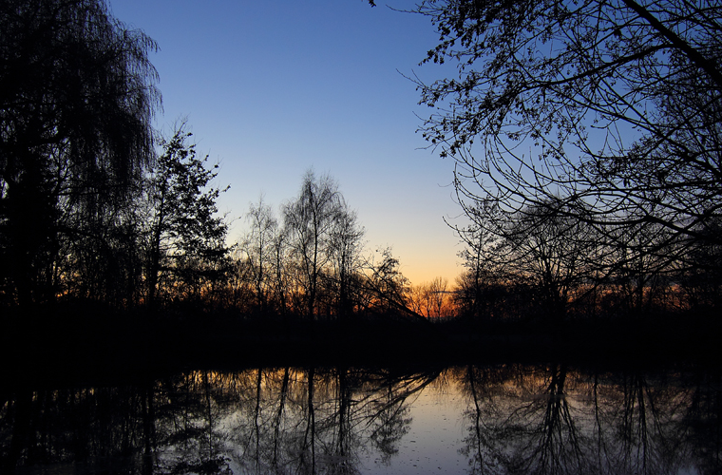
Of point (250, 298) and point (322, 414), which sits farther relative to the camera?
point (250, 298)

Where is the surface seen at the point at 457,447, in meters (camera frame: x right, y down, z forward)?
(1.32, 2.87, 7.75)

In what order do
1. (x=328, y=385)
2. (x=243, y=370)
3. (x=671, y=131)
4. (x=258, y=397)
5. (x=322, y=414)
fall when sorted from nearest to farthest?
(x=671, y=131)
(x=322, y=414)
(x=258, y=397)
(x=328, y=385)
(x=243, y=370)

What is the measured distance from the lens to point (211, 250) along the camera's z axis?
66.7ft

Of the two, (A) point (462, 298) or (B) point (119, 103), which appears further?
(B) point (119, 103)

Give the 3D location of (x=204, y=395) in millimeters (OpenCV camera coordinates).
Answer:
(-3372, 3432, 12679)

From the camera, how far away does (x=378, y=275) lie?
24.6 metres

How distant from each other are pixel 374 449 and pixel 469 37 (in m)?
5.57

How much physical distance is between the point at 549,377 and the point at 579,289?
42.4ft

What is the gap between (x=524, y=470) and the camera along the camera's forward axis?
6559 mm

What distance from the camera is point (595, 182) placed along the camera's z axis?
4.08 m

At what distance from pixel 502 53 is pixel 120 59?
10.8 m

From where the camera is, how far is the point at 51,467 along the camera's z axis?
258 inches

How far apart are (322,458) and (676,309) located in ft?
15.1

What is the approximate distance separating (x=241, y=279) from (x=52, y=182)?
667 inches

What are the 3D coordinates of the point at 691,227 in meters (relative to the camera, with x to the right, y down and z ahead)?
(2.48, -0.08, 4.21)

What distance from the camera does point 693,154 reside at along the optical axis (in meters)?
3.98

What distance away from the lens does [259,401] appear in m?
11.8

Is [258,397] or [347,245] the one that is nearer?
[258,397]

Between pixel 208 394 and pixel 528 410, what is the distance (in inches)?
271

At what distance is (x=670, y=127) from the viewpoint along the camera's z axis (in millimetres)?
4085

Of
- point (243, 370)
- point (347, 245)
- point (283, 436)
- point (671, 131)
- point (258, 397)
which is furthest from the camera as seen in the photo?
point (347, 245)

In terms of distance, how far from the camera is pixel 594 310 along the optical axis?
14.7 ft
